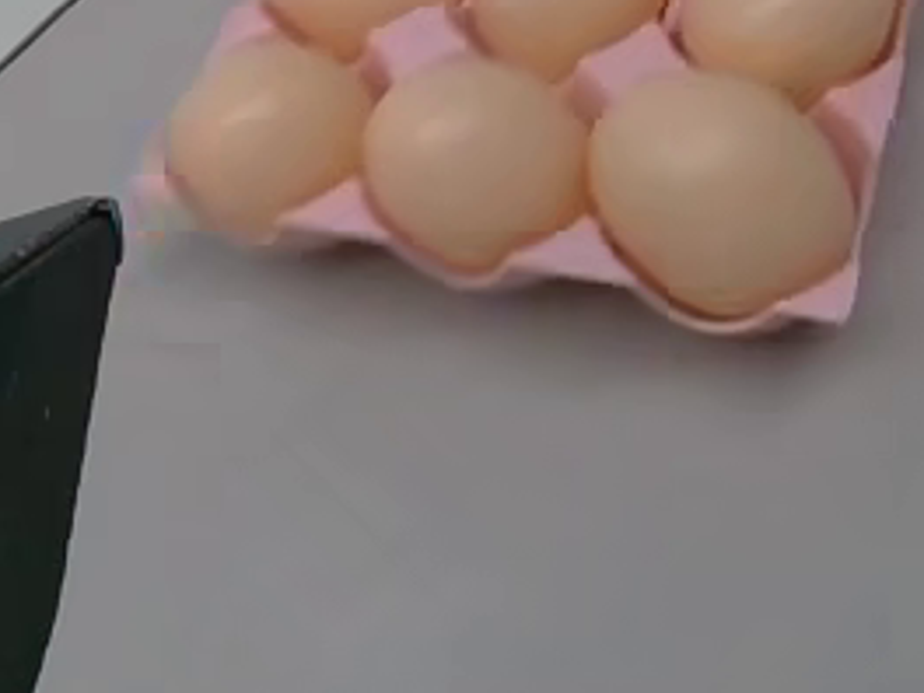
(1) Hey, how wide's the egg seen at 719,190? (Unit: millimeters)
Solution: 39
(2) I'd like the distance from the camera to the egg seen at 719,190. (Unit: millimeters)
Solution: 223
